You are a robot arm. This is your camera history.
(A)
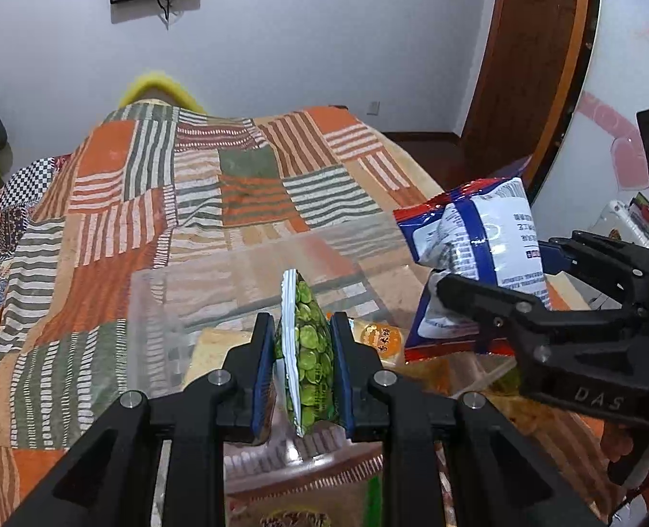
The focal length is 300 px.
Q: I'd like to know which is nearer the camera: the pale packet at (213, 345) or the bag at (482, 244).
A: The bag is nearer.
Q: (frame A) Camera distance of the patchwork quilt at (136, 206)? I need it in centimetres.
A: 40.4 cm from the camera.
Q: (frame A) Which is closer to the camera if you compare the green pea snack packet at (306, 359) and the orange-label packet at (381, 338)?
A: The green pea snack packet is nearer.
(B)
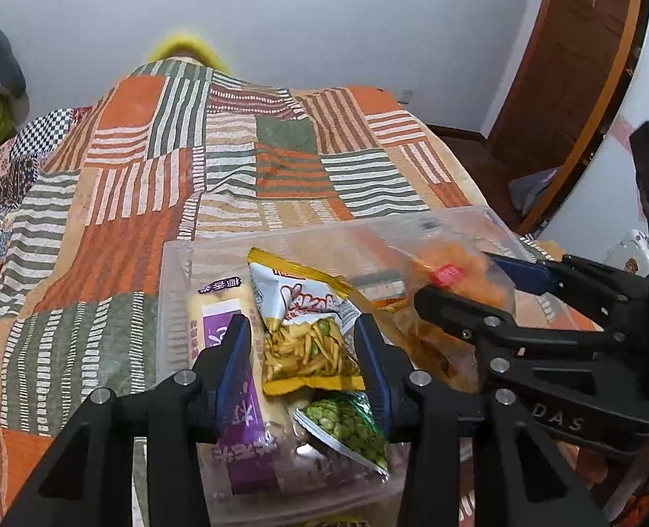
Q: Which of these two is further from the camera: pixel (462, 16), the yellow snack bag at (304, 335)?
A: I'd go with pixel (462, 16).
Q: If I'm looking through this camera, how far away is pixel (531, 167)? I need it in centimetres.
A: Close to 159.6 cm.
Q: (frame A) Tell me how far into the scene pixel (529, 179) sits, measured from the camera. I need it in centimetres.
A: Approximately 104.2 cm.
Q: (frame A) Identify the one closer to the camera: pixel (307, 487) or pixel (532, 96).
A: pixel (307, 487)
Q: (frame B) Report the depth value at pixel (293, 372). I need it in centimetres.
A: Depth: 13.0 cm.
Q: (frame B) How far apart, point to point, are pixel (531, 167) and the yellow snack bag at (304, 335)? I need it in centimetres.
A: It's about 216.1 cm.
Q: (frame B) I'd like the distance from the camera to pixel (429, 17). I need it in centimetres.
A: Its depth is about 112.8 cm.
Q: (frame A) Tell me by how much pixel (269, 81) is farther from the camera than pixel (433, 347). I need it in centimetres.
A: That's about 112.9 cm.
